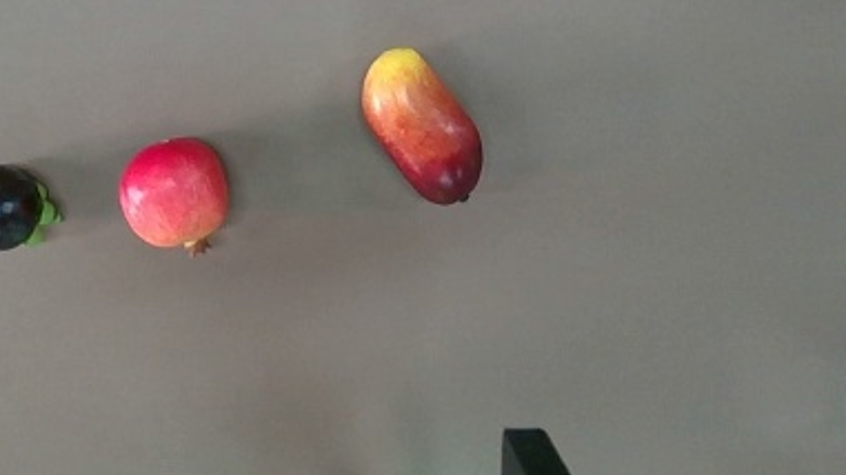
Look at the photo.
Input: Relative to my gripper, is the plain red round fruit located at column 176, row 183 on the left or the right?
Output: Left
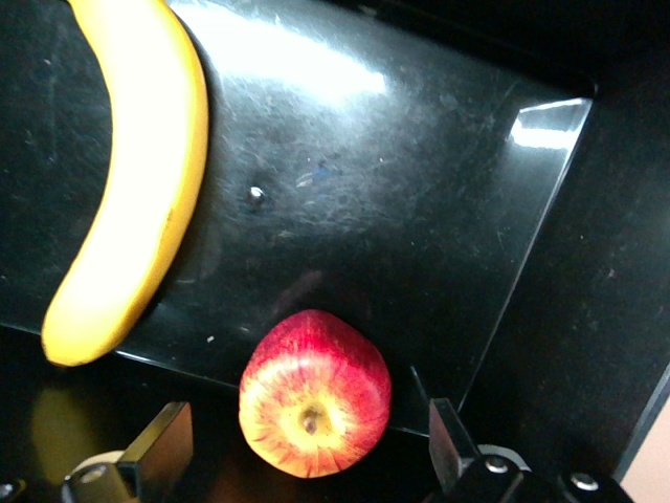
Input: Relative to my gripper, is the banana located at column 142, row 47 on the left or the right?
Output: Left
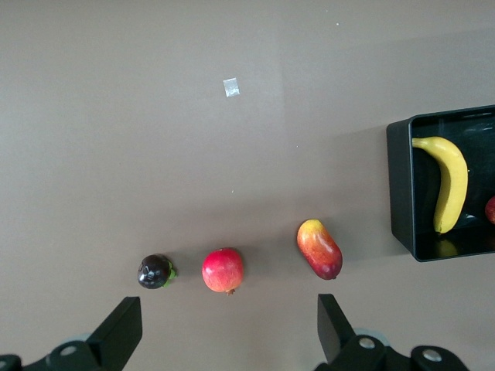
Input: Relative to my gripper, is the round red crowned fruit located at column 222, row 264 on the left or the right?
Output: Left
